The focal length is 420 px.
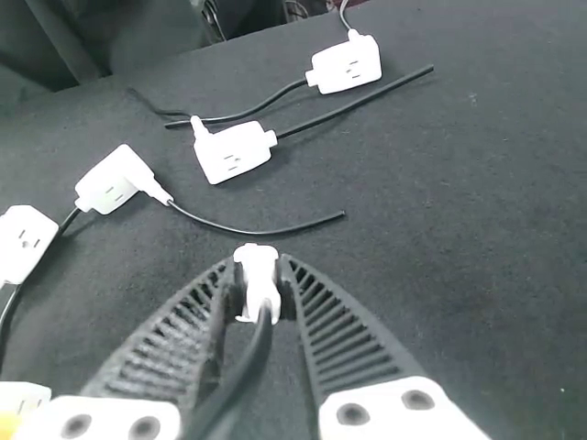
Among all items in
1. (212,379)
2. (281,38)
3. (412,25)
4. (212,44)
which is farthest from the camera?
(212,44)

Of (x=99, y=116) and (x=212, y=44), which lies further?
(x=212, y=44)

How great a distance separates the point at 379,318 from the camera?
21.6cm

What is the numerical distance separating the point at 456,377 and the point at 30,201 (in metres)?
0.338

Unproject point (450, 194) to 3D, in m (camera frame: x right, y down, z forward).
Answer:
(0.096, -0.012, 0.247)

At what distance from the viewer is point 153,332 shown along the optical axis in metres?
0.100

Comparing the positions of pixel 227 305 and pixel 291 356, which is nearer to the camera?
pixel 227 305

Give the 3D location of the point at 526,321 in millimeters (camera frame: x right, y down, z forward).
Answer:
(112, 50, 197)

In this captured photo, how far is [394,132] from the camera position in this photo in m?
0.286

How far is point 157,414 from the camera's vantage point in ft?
0.251

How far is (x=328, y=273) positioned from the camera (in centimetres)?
23.8

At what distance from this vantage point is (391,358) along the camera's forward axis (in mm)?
92

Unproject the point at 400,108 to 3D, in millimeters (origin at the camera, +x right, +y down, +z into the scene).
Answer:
(80, -75, 298)

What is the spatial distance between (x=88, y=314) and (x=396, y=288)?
0.189 m

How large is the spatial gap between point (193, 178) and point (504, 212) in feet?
0.681

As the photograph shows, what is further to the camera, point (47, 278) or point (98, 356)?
point (47, 278)

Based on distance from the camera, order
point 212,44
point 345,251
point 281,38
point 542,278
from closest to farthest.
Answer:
point 542,278 → point 345,251 → point 281,38 → point 212,44

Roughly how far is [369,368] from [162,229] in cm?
22.6

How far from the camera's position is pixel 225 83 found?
369mm

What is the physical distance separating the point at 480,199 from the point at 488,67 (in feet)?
0.383

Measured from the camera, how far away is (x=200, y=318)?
4.16 inches

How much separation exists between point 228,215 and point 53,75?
0.306m

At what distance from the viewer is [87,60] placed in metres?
0.441
